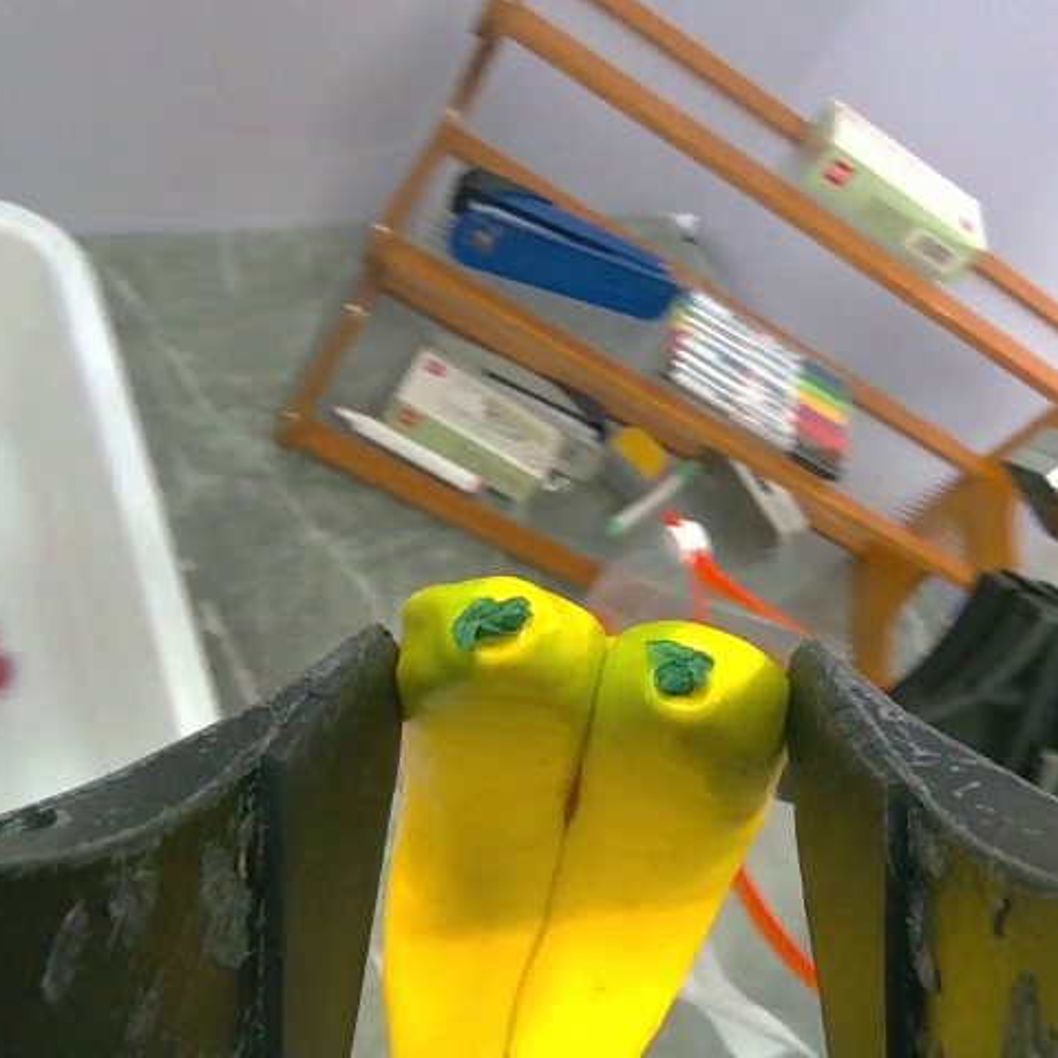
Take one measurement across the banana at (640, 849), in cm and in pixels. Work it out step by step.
True size ≈ 2.6 cm
Edges: (567, 831), (734, 874)
Size in the image = sqrt((734 - 567)^2 + (874 - 831)^2) = 172 px
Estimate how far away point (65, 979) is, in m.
0.059
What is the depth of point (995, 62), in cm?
78.9
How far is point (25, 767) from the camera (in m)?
0.450
